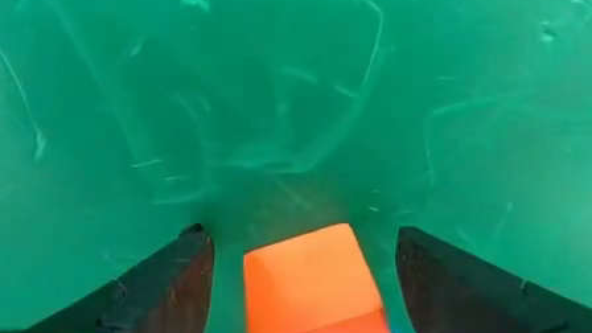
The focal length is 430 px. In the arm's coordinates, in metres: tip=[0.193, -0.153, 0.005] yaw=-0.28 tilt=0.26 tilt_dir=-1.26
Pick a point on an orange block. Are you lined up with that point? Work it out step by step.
Orange block: at (304, 283)
Where the gripper would land: (307, 243)
Error right in the image ≈ -0.003 m
Error up in the image ≈ -0.003 m
Image right, in the arm's axes = (cos(yaw), sin(yaw)) = (cos(-0.28), sin(-0.28)) = (0.961, -0.276)
Image up, in the arm's axes = (-sin(yaw), cos(yaw)) = (0.276, 0.961)
Move = error right × image right + error up × image up = -0.003 × (0.961, -0.276) + (-0.003) × (0.276, 0.961) = (-0.004, -0.002) m
Goal = tip + move = (0.193, -0.153) + (-0.004, -0.002) = (0.189, -0.155) m
Length of the move = √((-0.004)² + (-0.002)²) = 0.004 m
Lined up (within 0.02 m)? 0.004 < 0.02, so yes
